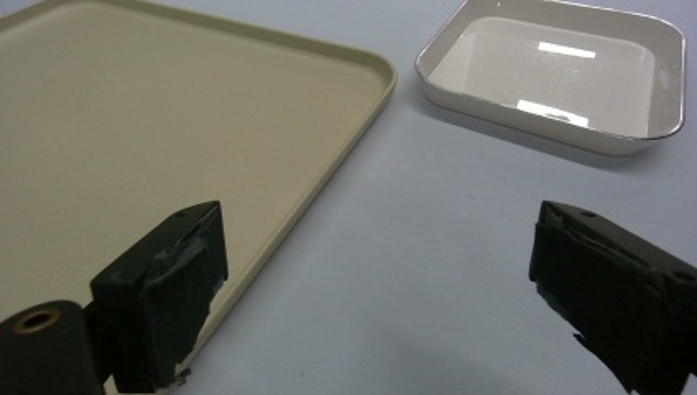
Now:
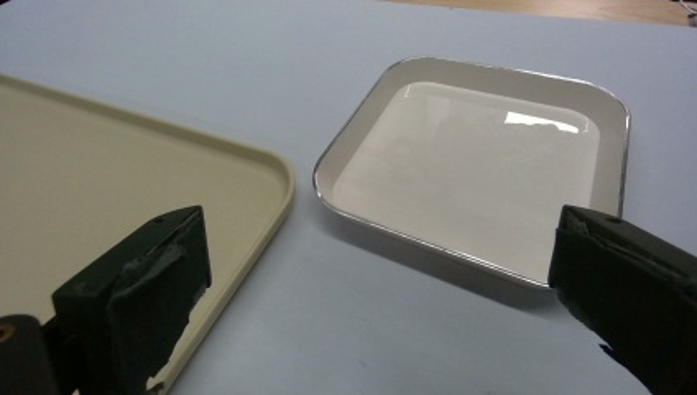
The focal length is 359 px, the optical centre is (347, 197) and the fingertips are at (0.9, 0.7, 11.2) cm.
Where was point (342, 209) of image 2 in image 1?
[444, 87]
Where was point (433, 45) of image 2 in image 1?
out of view
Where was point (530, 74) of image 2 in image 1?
[592, 9]
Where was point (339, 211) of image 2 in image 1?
[441, 88]
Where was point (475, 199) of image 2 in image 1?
[553, 96]
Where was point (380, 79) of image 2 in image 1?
[465, 5]
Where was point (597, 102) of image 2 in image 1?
[654, 33]
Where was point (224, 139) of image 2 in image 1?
[325, 42]
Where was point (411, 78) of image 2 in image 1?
[483, 11]
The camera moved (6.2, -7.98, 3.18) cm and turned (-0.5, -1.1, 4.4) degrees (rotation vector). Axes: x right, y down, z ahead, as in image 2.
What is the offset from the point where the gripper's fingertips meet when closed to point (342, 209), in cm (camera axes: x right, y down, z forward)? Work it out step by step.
Match in image 1: (444, 87)
Lens distortion: small
With the camera's turn undone = (444, 87) rotated by (0.5, 1.1, -4.4) degrees = (443, 76)
Disparity in y = 76 − 209 = -133 px
Pixels from centre = 76 − 197 = -121 px
Depth = (focal length × move down − pixels from centre × move ahead) / disparity = (359 × (-7.98) − (-121) × 3.18) / (-133) = (-2864.82 − (-384.78)) / (-133) = -2480.04 / (-133) = 18.6 cm
Right of the camera = (x − centre x) × depth / focal length = (342 − 347) × 18.6 / 359 = -0.3 cm
Down from the camera = (y − centre y) × depth / focal length = (209 − 197) × 18.6 / 359 = 0.6 cm
From the fingertips = (right, down, depth) − fingertips = (-0.3, 0.6, 18.6) − (0.9, 0.7, 11.2) = (-1.2, -0.1, 7.4) cm
Between the fingers? no
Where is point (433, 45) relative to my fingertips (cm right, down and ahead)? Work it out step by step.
Match in image 1: out of view, so can't triangulate
Depth ≈ 30.8 cm
Right of the camera = (x − centre x) × depth / focal length = (433 − 347) × 30.8 / 359 = 7.4 cm
Down from the camera = (y − centre y) × depth / focal length = (45 − 197) × 30.8 / 359 = -13.0 cm
From the fingertips = (right, down, depth) − fingertips = (7.4, -13.0, 30.8) − (0.9, 0.7, 11.2) = (6.5, -13.7, 19.6) cm
Between the fingers? no
